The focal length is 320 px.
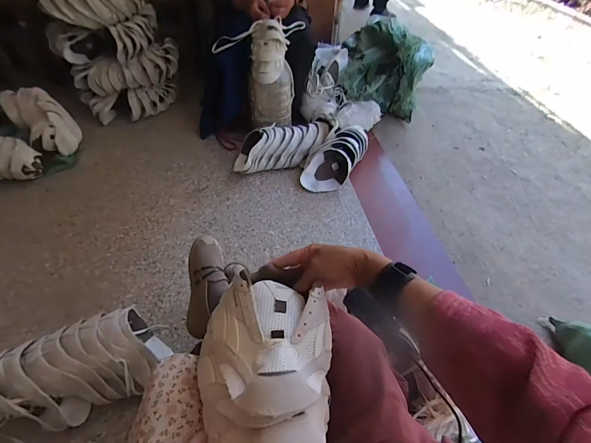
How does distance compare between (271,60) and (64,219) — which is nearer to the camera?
(64,219)

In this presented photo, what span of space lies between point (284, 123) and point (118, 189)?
739mm

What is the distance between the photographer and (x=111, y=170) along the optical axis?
4.409 feet

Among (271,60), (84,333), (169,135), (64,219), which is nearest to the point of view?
(84,333)

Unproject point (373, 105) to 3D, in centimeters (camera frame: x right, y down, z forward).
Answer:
(38.2, -56.8, 158.8)

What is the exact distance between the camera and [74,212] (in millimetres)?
1162

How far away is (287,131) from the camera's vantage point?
1.366 m

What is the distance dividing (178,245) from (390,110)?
1.288 meters

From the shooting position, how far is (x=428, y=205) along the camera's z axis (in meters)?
1.284

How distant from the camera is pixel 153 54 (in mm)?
1558

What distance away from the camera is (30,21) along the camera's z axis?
1.655 metres

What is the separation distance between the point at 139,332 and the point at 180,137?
38.05 inches

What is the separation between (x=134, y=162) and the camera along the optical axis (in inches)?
54.23

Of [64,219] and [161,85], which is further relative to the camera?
[161,85]

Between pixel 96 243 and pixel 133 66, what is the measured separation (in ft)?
2.945

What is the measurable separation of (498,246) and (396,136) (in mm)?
745

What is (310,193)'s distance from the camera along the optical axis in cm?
128.2

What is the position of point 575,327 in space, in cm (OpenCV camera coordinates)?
(78.1, 29.6, 90.2)

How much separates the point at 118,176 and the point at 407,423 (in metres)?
1.313

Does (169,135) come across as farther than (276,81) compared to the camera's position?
Yes

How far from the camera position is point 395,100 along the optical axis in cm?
169.5

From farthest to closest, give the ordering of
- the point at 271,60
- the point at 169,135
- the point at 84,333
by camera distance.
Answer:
the point at 169,135, the point at 271,60, the point at 84,333

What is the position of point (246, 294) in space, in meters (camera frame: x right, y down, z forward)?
(-0.063, 0.093, 0.413)
